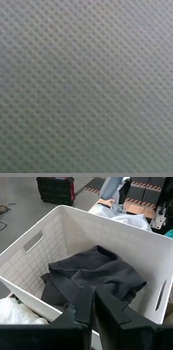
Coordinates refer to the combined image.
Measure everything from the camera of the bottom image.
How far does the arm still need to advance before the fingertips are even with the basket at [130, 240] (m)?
roughly 0.346m
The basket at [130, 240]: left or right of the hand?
right
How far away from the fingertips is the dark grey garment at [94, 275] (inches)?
roughly 11.3in
